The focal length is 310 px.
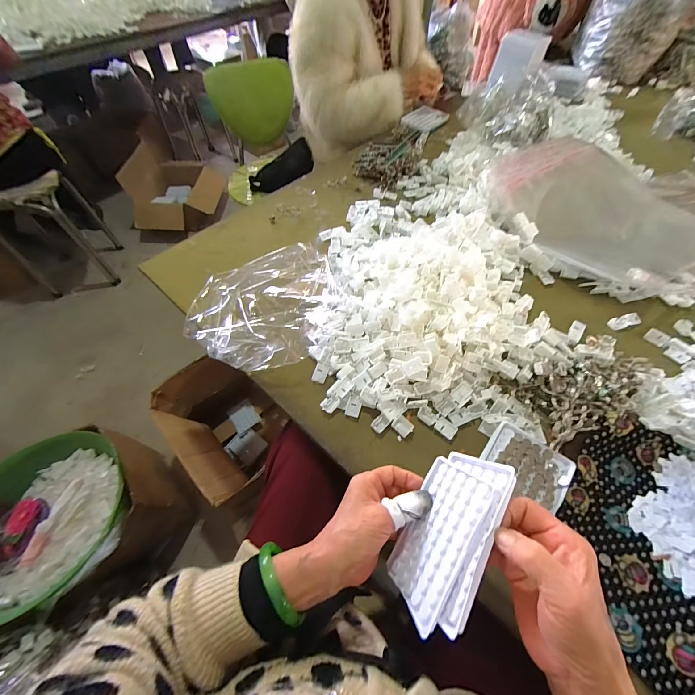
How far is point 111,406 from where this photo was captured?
4.415 feet

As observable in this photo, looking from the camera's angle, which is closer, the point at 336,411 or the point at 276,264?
the point at 336,411

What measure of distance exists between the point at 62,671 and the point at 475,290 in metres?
0.587

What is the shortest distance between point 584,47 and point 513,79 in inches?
12.04

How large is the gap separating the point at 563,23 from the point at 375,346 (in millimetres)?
1688

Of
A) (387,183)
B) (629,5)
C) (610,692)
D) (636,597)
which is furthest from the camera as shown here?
(629,5)

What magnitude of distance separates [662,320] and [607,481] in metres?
0.343

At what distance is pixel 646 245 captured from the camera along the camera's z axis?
0.637 meters

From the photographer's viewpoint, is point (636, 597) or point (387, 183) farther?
point (387, 183)

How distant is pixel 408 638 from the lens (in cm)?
40.6

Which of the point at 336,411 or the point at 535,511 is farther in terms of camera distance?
the point at 336,411

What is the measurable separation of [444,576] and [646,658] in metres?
0.248

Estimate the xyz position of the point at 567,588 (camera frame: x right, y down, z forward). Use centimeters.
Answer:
(14.2, 15.5, 19.8)

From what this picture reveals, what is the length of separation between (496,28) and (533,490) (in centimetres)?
173.8

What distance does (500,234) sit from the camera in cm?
59.3

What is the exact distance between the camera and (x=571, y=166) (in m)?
0.670

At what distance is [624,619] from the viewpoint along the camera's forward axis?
1.031 ft

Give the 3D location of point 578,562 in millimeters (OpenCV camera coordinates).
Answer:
(164, 153, 219)

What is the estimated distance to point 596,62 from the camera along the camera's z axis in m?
1.097

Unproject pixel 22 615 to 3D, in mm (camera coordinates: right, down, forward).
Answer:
(-644, 530, 610)

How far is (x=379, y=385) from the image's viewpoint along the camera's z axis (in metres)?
0.438

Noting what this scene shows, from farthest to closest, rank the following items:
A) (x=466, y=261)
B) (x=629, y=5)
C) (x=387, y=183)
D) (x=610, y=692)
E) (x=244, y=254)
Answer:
(x=629, y=5) > (x=387, y=183) > (x=244, y=254) > (x=466, y=261) > (x=610, y=692)

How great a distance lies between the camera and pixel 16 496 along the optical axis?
0.777m
